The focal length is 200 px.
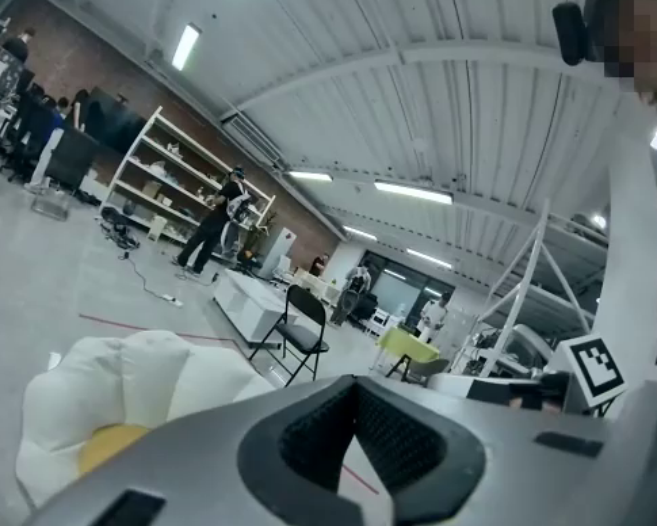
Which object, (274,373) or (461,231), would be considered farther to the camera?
(461,231)

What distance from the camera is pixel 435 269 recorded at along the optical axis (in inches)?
197.22

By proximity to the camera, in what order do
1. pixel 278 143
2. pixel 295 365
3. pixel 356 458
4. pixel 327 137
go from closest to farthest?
pixel 356 458, pixel 295 365, pixel 327 137, pixel 278 143

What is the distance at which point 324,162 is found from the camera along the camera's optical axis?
414.7 cm

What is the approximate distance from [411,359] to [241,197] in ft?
10.098

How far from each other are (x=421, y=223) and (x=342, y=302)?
99.64 inches

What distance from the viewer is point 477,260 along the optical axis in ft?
12.536

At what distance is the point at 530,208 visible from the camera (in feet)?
6.193

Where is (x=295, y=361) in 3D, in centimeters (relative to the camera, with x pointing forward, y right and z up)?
(206.9, -36.7, -105.4)

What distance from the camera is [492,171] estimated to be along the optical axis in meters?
1.893

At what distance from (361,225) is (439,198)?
3201mm

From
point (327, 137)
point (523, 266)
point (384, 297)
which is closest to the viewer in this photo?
point (523, 266)

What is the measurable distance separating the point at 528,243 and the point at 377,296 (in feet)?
15.029

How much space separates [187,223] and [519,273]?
18.025ft

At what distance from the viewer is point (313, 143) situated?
3.652m

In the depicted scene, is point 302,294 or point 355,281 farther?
point 355,281

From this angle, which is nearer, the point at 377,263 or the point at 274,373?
the point at 274,373

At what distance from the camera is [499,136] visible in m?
1.464

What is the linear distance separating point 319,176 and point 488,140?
9.685 feet

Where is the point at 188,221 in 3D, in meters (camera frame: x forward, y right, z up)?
(3.927, -2.937, 0.887)

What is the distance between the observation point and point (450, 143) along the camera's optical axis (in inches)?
77.28

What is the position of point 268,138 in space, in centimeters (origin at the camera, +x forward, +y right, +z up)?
(422.8, -137.6, 278.3)

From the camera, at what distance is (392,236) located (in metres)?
5.128
